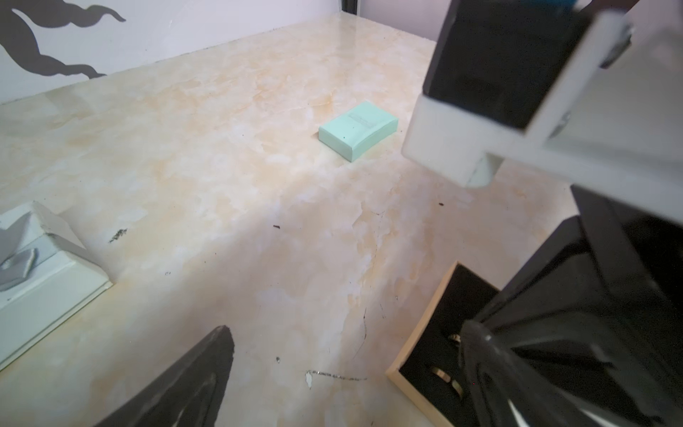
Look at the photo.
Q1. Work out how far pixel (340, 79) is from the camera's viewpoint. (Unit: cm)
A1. 36.8 cm

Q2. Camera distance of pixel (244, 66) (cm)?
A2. 38.0 cm

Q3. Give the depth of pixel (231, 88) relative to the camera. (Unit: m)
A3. 0.333 m

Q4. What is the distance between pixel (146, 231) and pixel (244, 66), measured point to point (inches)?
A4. 11.6 in

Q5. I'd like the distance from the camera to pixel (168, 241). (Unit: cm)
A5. 18.5 cm

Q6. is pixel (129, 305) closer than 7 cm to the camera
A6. No

